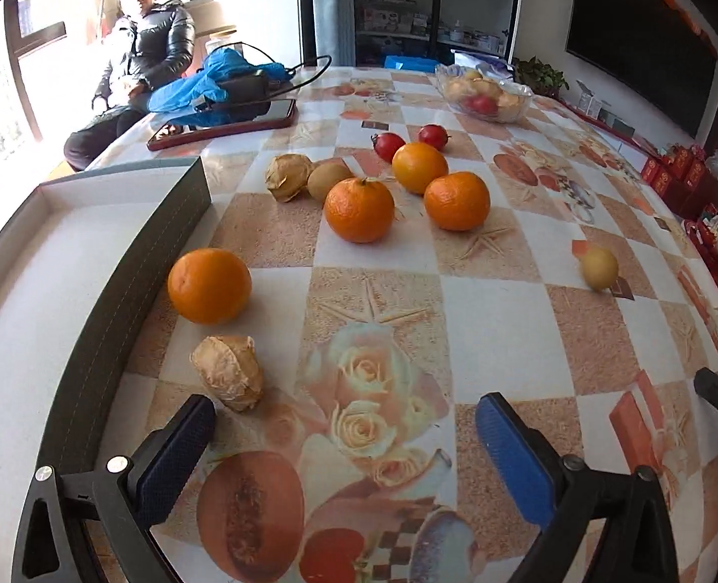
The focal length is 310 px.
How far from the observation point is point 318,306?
5.38 inches

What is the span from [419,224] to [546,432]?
0.417 ft

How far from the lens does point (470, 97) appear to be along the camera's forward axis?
0.925ft

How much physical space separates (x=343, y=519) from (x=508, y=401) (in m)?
0.08

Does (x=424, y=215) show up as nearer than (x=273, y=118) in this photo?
Yes

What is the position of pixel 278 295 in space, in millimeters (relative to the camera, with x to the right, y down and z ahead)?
(-37, 2, 139)

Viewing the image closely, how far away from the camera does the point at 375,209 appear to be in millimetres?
143

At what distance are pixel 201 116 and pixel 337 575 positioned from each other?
1.317 ft

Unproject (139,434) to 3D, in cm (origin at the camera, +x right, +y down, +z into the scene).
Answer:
(-9.1, 5.8, 9.4)

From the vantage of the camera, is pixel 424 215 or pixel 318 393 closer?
pixel 318 393

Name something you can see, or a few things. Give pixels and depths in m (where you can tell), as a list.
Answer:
- red case (223,123): 0.259 m
- wrinkled tan fruit (227,372): 0.095 m
- yellow-brown pear (599,267): 0.139 m
- seated person (142,51)
- dark box (115,288): 0.108 m
- orange (209,285): 0.110 m

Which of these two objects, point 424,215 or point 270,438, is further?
point 424,215

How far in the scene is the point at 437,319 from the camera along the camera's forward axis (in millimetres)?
135

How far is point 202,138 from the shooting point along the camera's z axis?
0.25m

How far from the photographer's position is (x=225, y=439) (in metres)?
0.10

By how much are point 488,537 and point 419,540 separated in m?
0.03

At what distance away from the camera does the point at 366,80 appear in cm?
38.0

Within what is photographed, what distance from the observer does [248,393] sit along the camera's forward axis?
0.10 m
